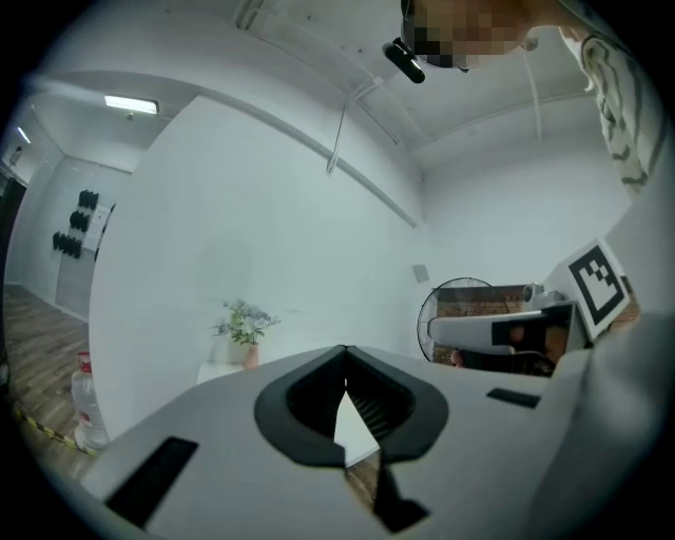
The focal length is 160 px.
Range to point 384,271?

About 1332 mm.

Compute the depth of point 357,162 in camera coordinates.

Estimated at 1162 mm.

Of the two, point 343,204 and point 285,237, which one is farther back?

point 343,204

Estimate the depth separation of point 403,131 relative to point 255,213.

By about 886 mm.

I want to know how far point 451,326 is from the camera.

It's 102 mm away.

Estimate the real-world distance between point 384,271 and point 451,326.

About 1267 mm.

